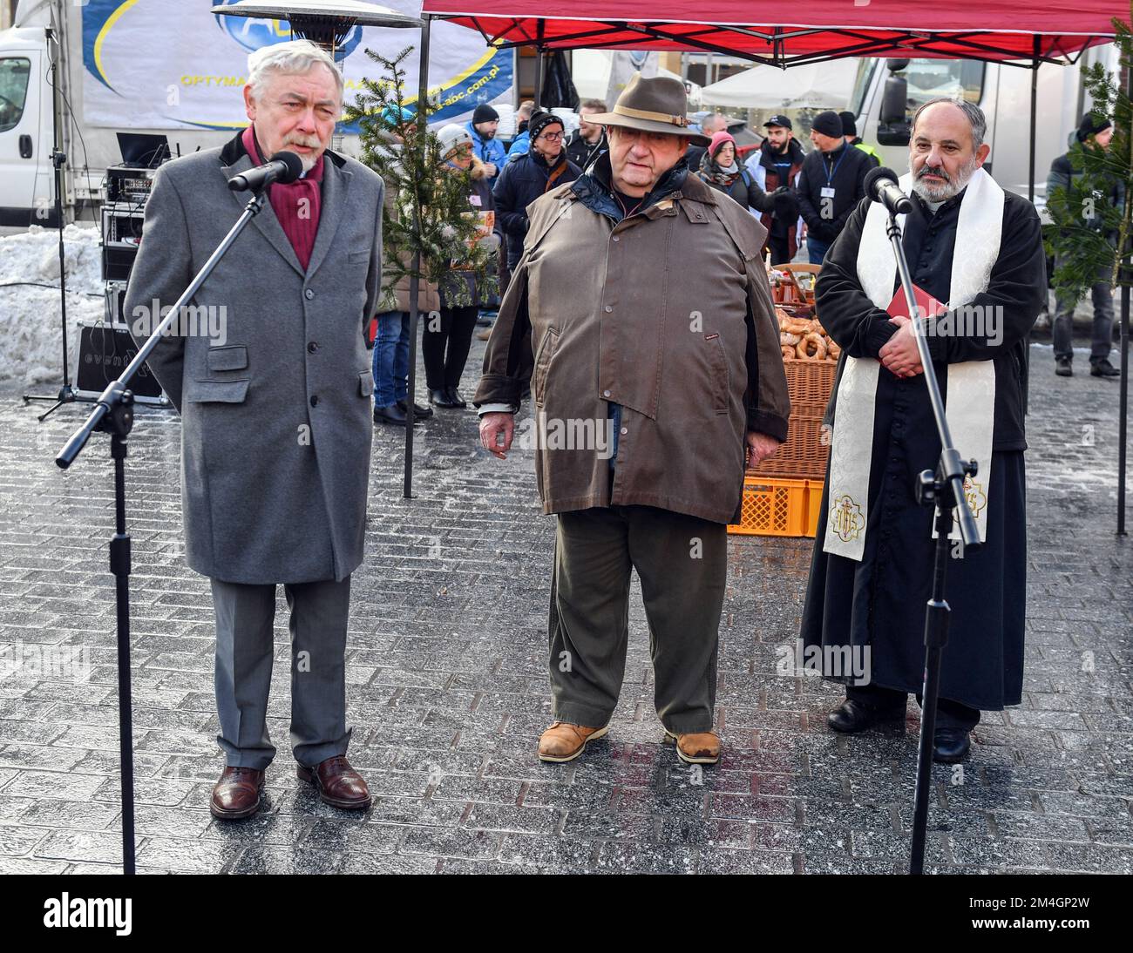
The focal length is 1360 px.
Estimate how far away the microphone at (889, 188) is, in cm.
366.2
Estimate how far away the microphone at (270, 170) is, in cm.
351.0
